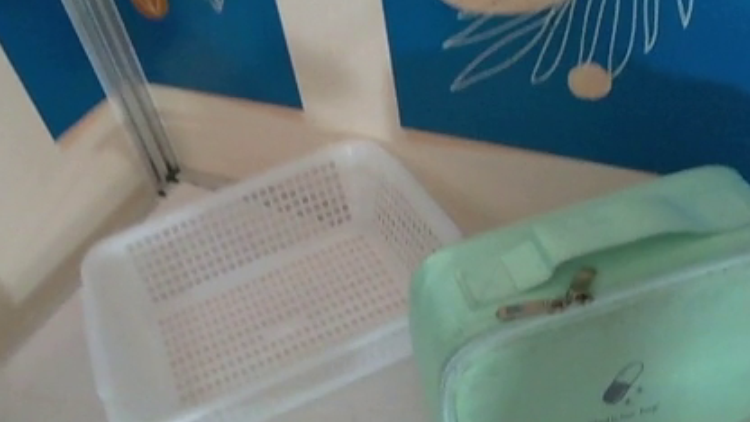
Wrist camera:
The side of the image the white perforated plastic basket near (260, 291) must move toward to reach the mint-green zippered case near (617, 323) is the right.
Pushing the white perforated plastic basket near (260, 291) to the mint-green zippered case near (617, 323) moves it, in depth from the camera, closer
